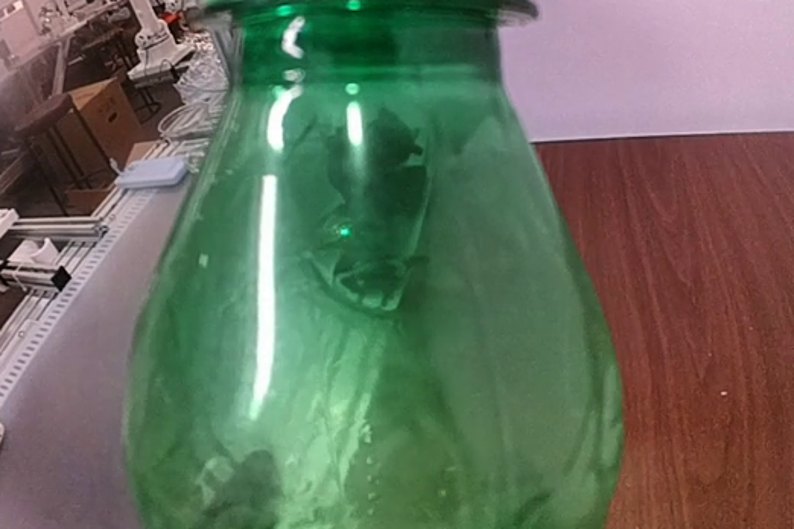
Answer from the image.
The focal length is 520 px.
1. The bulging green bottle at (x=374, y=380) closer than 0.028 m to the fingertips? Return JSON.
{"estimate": false}
